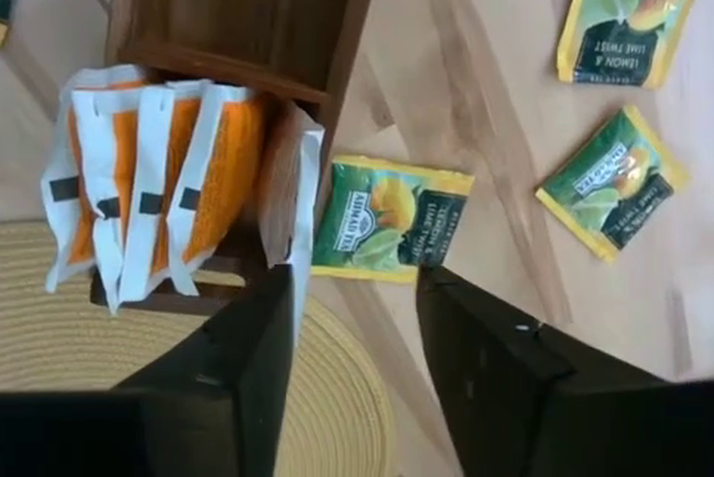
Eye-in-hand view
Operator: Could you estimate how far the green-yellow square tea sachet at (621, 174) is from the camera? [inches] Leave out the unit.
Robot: 10.2
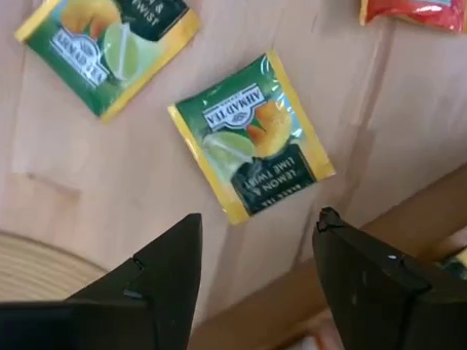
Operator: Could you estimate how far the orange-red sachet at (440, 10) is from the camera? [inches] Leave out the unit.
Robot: 6.6
